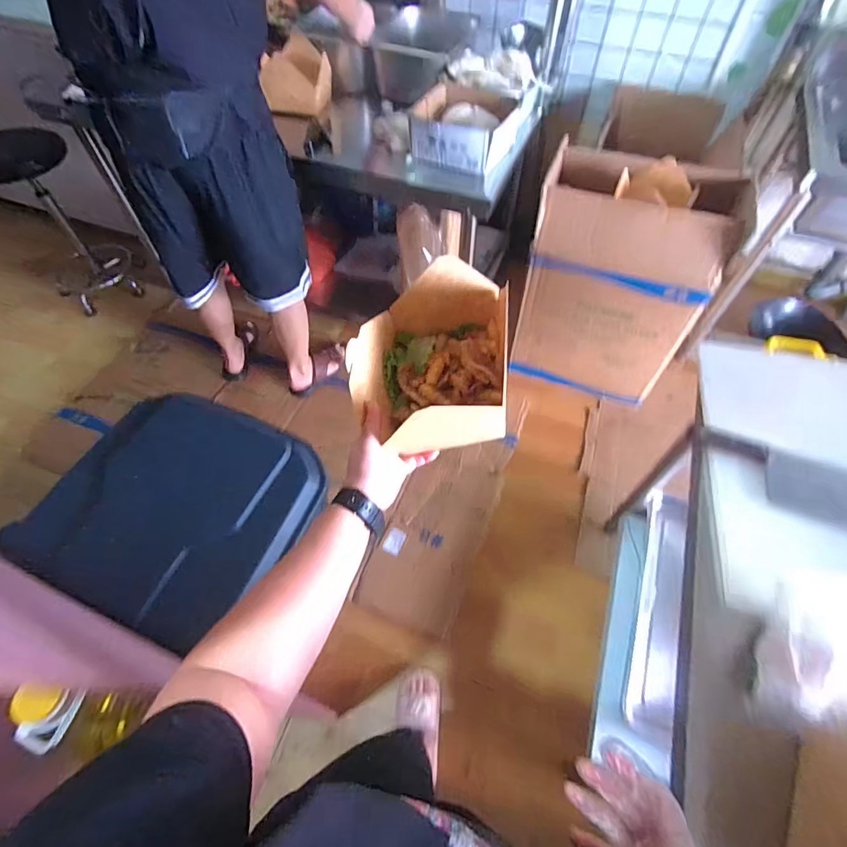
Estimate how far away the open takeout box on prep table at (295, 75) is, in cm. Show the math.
Edges: (295, 33), (295, 116)
Real span ~ 23.1 cm
Span in pixels = 116 - 33 = 83 px
Focal length ~ 450 px
Distance from the camera = focal length * real span / span in pixels = 450 * 23.1 / 83 = 125.2 cm
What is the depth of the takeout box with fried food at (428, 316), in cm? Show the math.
Edges: (439, 256), (439, 451)
Real span ~ 23.1 cm
Span in pixels = 451 - 256 = 195 px
Distance from the camera = focal length * real span / span in pixels = 450 * 23.1 / 195 = 53.3 cm
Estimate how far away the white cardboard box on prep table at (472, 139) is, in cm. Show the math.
Edges: (410, 113), (514, 141)
Real span ~ 27.4 cm
Span in pixels = sqrt((514 - 410)**2 + (141 - 113)**2) = 108 px
Distance from the camera = focal length * real span / span in pixels = 450 * 27.4 / 108 = 114.2 cm
